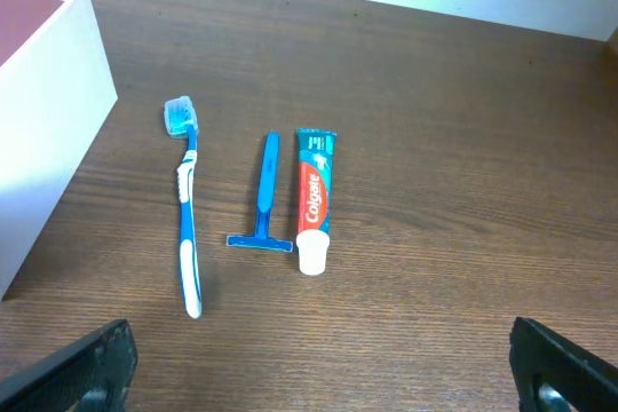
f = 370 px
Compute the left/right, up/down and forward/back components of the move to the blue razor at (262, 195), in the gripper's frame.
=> left 0.038 m, then down 0.034 m, then forward 0.175 m
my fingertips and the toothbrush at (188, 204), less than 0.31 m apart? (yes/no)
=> yes
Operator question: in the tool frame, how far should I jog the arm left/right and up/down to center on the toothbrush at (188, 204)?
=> left 0.088 m, then down 0.036 m
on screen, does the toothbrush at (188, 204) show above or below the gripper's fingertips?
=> above
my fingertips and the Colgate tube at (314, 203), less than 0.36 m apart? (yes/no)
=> yes
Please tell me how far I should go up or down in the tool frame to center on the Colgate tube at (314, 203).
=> down 0.037 m
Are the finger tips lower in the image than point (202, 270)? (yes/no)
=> yes
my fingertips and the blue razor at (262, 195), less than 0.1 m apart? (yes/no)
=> no
